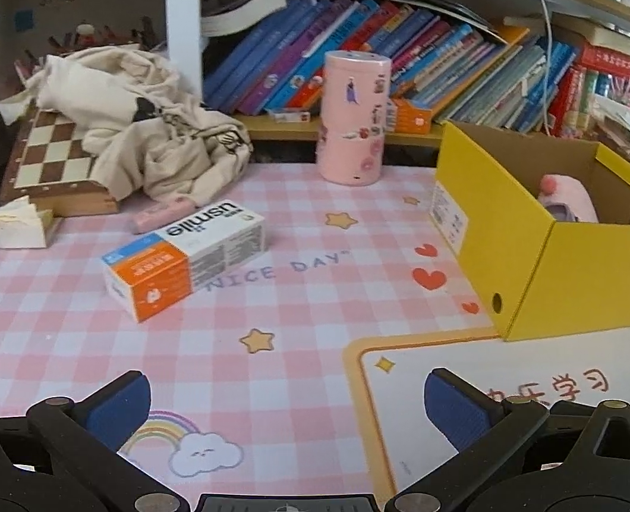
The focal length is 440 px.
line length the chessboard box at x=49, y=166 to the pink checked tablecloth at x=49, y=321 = 21.4cm
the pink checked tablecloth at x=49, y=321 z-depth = 33.1cm
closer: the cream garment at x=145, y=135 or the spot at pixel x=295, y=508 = the spot at pixel x=295, y=508
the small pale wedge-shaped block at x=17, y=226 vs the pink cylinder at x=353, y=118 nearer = the small pale wedge-shaped block
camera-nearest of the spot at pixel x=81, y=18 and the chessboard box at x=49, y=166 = the chessboard box at x=49, y=166
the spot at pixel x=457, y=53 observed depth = 64.3cm
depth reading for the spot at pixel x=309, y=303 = 38.0cm
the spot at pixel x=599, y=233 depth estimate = 29.5cm
